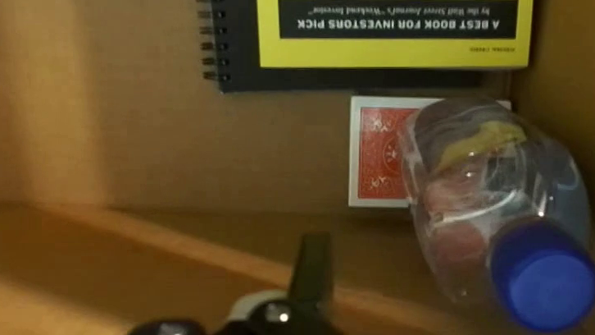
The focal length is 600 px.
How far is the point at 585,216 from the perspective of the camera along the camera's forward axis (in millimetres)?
207

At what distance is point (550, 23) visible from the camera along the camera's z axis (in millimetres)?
281

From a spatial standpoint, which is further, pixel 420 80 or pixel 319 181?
pixel 319 181

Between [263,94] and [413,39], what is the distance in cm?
9.5

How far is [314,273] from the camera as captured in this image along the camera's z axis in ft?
0.436

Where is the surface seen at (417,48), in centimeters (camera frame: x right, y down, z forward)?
(6.2, -6.1, 30.6)

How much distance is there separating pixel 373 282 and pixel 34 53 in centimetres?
22.9

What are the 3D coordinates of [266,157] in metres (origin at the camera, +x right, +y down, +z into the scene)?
(-0.017, -0.006, 0.364)

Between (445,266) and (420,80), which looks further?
(420,80)

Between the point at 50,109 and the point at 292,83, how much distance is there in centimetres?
13.9

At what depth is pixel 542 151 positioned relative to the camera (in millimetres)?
216

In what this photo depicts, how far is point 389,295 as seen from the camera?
0.259m

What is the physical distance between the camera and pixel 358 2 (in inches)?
11.92

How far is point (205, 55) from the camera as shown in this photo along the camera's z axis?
35.2 centimetres

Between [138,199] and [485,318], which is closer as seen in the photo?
[485,318]

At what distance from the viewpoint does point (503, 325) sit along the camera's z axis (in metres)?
0.226

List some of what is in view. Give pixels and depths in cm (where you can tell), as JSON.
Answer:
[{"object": "blue cap", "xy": [545, 275], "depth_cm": 16.5}, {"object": "black spiral notebook", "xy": [240, 57], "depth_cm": 34.2}, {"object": "clear bottle", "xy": [465, 206]}, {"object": "yellow book", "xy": [396, 34], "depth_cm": 30.5}, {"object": "red card pack", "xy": [378, 155], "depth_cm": 34.5}]

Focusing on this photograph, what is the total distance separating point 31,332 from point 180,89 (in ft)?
0.540
